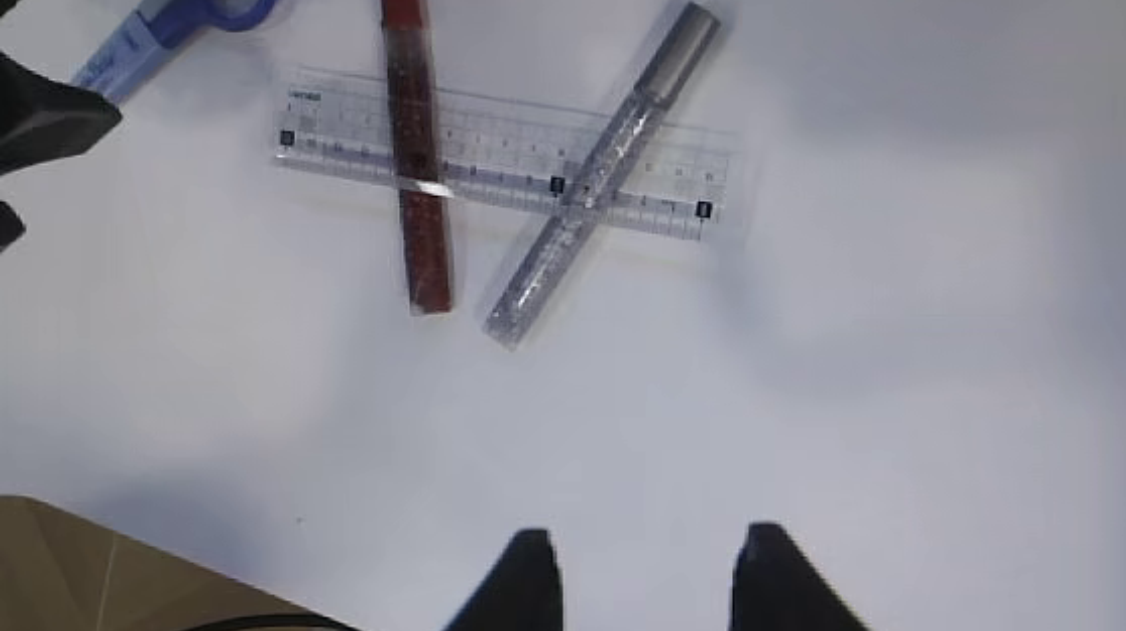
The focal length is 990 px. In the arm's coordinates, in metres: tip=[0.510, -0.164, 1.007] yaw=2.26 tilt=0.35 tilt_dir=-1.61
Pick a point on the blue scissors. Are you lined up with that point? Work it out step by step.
Blue scissors: pixel (186, 1)
Where the gripper would land: (799, 300)
Gap right in the image ≈ -0.220 m
Gap up in the image ≈ 0.100 m
Image right, in the arm's axes = (cos(yaw), sin(yaw)) = (cos(2.26), sin(2.26)) = (-0.636, 0.772)
Image up, in the arm's axes = (-sin(yaw), cos(yaw)) = (-0.772, -0.636)
Move = gap right * image right + gap up * image up = -0.220 * (-0.636, 0.772) + 0.100 * (-0.772, -0.636) = (0.063, -0.233) m
New position = tip + move = (0.510, -0.164) + (0.063, -0.233) = (0.573, -0.397) m
Distance to move = sqrt(0.063^2 + (-0.233)^2) = 0.241 m
Lined up (within 0.02 m)? 0.241 >= 0.02, so no
